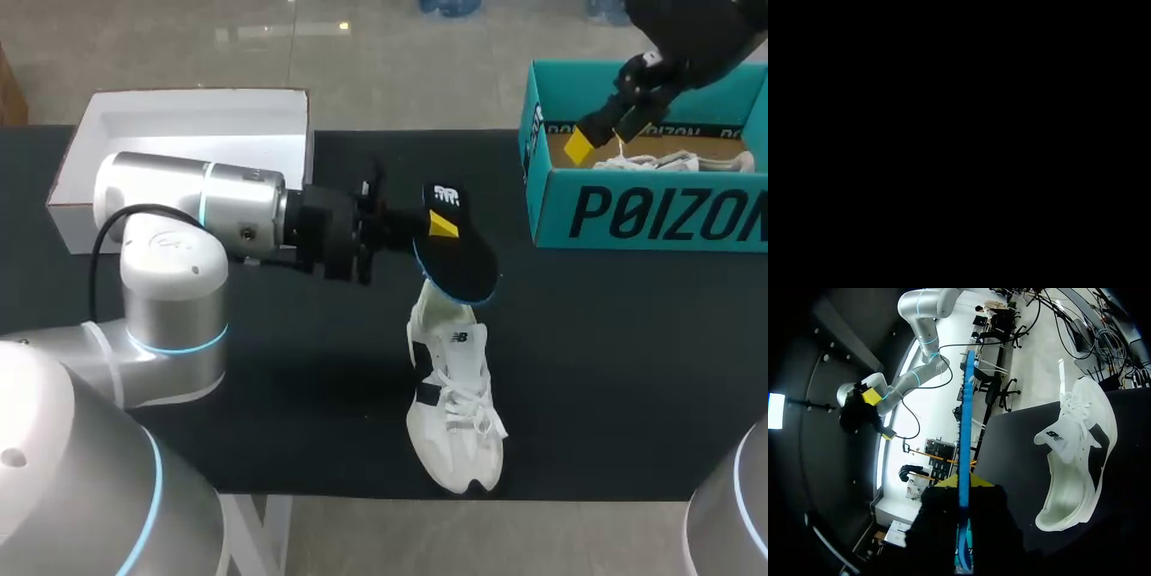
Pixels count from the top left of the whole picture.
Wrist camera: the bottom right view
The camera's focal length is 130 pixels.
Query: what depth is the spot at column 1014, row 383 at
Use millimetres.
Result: 2222
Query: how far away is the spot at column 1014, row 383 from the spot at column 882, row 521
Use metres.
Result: 4.993
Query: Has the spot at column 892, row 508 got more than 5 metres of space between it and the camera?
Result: nope
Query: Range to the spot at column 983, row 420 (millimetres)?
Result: 3329
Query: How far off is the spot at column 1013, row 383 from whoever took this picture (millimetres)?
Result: 2279
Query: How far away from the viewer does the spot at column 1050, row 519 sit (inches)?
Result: 4.6
